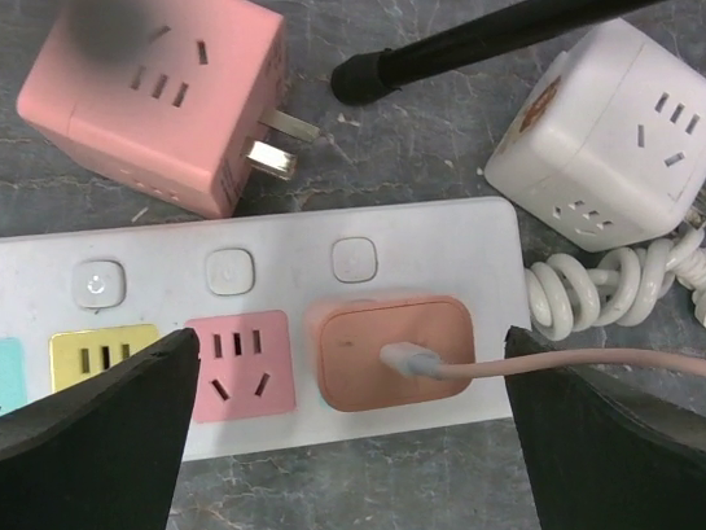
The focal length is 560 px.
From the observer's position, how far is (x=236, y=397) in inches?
7.14

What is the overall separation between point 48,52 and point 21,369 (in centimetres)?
9.6

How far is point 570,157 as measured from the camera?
18.0cm

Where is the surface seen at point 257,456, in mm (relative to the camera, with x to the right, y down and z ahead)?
(-36, 72, 209)

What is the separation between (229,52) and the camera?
0.539 feet

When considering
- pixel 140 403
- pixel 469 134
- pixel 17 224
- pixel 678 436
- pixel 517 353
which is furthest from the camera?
pixel 469 134

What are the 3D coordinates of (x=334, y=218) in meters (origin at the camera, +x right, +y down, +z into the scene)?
(-0.006, -0.016, 0.192)

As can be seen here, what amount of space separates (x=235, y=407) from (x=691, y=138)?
0.568 ft

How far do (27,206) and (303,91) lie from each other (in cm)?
11.4

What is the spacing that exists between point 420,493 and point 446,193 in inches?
4.70

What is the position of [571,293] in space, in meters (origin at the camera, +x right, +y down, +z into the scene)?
(0.081, 0.011, 0.206)

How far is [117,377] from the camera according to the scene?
107 mm

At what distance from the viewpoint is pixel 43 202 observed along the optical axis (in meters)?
0.210

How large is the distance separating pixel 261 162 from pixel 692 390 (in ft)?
0.658

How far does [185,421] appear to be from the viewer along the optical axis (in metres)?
0.136

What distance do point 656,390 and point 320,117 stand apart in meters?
0.180

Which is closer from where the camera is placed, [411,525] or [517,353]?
[517,353]

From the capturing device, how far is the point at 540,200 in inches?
8.29

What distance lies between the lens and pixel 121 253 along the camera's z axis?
0.596 ft

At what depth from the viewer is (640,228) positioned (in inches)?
7.37

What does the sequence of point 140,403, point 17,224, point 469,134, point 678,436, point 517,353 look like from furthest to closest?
point 469,134 → point 17,224 → point 517,353 → point 140,403 → point 678,436

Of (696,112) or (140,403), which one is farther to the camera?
(696,112)

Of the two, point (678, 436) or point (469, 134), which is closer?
point (678, 436)
